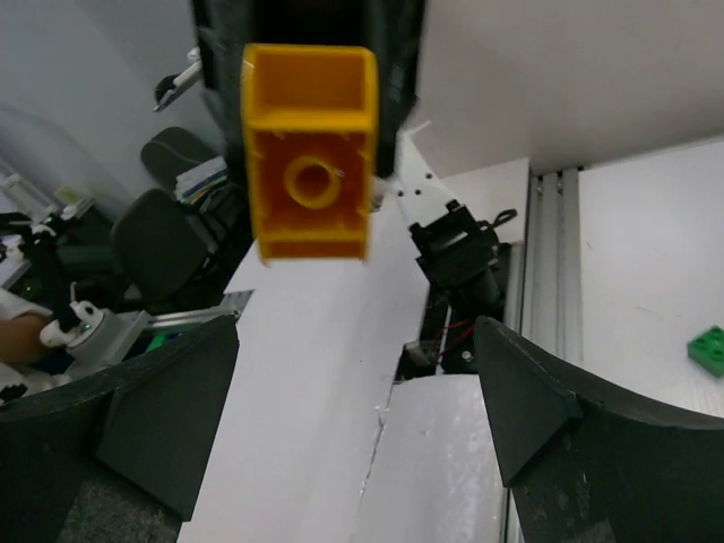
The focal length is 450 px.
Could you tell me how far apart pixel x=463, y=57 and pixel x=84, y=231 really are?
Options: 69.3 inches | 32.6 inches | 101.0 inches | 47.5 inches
101.0 inches
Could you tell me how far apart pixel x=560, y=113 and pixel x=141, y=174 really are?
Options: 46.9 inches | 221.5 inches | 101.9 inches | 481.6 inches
101.9 inches
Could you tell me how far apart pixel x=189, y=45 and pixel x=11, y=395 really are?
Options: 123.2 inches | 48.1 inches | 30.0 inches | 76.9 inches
76.9 inches
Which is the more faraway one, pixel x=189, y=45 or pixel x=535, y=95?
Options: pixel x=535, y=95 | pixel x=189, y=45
pixel x=189, y=45
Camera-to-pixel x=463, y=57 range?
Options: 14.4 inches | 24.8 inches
24.8 inches
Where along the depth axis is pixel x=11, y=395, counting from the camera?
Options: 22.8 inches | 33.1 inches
33.1 inches
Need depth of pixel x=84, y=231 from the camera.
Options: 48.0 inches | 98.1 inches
98.1 inches
